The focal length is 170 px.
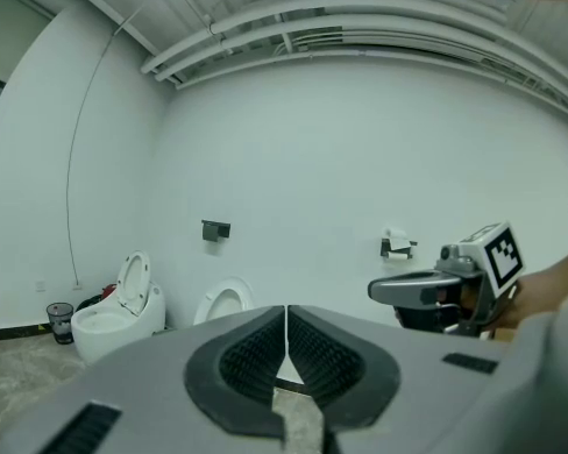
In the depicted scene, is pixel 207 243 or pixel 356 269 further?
pixel 207 243

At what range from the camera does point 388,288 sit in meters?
0.18

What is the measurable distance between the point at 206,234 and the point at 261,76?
144.1 centimetres

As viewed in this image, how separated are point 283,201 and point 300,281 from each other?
504 millimetres

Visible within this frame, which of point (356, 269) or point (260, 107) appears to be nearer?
point (356, 269)

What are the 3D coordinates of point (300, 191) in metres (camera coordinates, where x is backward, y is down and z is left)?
(-1.077, -0.222, -0.106)

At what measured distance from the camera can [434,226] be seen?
0.84 meters

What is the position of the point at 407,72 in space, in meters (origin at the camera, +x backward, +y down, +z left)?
(-0.900, -1.182, -0.973)

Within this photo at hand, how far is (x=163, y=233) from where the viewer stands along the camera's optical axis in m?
1.41

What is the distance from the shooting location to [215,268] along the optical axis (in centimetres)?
122.0

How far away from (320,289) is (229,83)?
76.17 inches

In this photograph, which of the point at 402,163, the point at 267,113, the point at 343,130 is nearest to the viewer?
the point at 402,163

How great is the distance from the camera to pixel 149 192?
152.7 centimetres

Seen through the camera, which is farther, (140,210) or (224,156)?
(140,210)

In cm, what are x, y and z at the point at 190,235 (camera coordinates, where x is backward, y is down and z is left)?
(-131.1, 7.6, 75.3)

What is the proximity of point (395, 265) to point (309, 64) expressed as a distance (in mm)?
1657

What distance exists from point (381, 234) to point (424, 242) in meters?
0.27

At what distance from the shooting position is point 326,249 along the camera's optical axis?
101.0 cm

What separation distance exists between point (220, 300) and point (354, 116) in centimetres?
140.4

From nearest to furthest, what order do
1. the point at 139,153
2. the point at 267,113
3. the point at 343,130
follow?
the point at 343,130, the point at 267,113, the point at 139,153

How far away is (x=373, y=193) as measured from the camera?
953 millimetres

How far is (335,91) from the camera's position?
105.1cm

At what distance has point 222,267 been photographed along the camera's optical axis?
1204 mm
